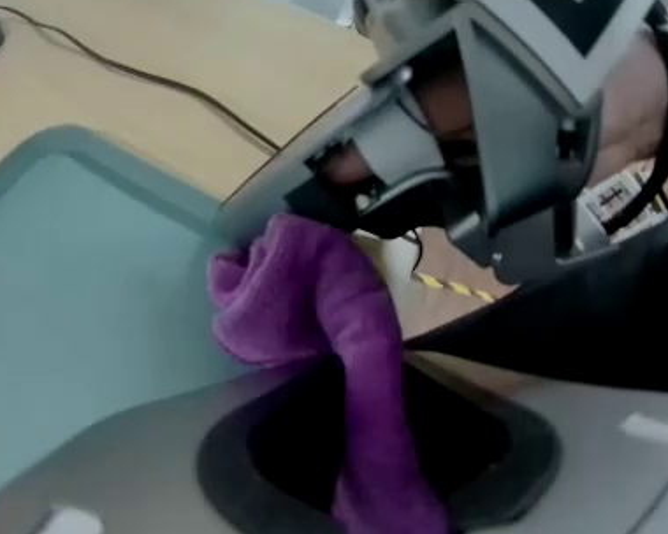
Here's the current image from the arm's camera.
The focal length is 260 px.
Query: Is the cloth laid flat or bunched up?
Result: The cloth is bunched up and hanging down.
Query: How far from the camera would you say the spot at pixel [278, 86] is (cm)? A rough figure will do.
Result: around 19 centimetres
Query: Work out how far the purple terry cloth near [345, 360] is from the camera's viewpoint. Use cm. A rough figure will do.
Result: around 10 centimetres
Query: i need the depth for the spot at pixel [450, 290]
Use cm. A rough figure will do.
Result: around 127 centimetres
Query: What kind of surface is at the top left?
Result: A light wood-coloured tabletop
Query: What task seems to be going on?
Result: A gripper seems to be moving a purple cloth near a teal tray.
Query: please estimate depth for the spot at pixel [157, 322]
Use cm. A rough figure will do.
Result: around 10 centimetres
